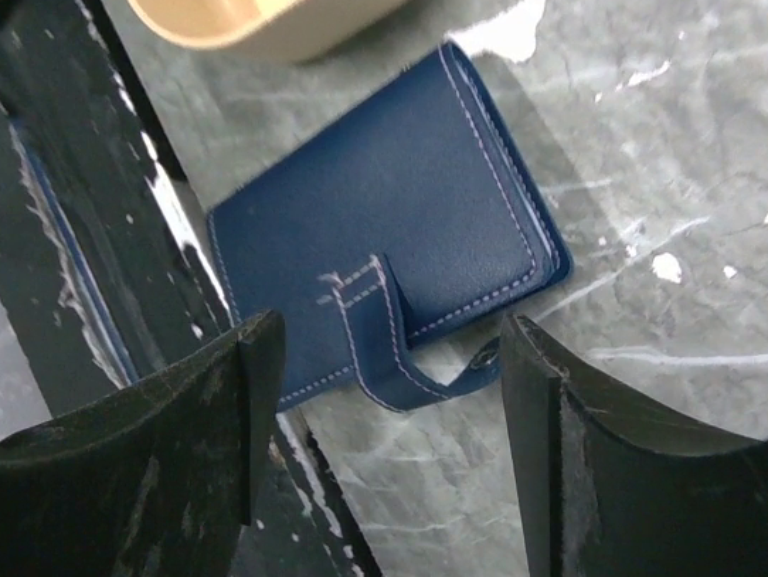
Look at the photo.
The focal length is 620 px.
Q: the grained navy cover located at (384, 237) less than 5 centimetres from the end effector fingertips
[A] No
[B] Yes
A: [B] Yes
